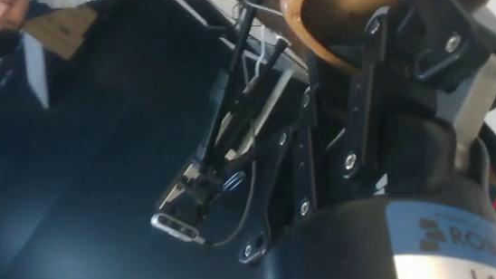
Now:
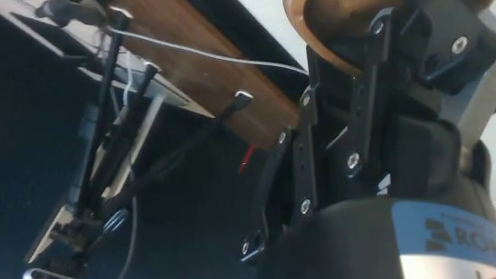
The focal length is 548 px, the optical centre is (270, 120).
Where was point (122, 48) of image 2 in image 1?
[257, 21]
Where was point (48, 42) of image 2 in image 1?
[195, 12]
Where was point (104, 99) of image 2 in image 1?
[234, 67]
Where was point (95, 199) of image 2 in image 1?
[219, 159]
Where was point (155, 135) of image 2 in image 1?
[281, 107]
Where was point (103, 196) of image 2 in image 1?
[227, 157]
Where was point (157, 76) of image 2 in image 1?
[287, 50]
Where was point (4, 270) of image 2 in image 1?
[139, 214]
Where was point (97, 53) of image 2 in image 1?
[235, 25]
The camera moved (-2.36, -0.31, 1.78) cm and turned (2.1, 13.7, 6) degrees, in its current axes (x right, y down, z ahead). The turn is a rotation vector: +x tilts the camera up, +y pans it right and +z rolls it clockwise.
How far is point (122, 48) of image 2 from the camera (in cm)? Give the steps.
Same point in image 1: (257, 21)
Lens distortion: small
Without the rotation = (257, 21) rotated by (-2.1, -13.7, -6) degrees = (114, 47)
Parallax in x = 114 - 122 = -8 px, too small to triangulate
Depth ≈ 118.3 cm
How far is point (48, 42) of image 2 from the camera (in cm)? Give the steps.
Same point in image 1: (195, 12)
Lens distortion: small
Without the rotation = (195, 12) rotated by (-2.1, -13.7, -6) degrees = (45, 42)
Parallax in x = 45 - 48 = -3 px, too small to triangulate
Depth ≈ 153.7 cm
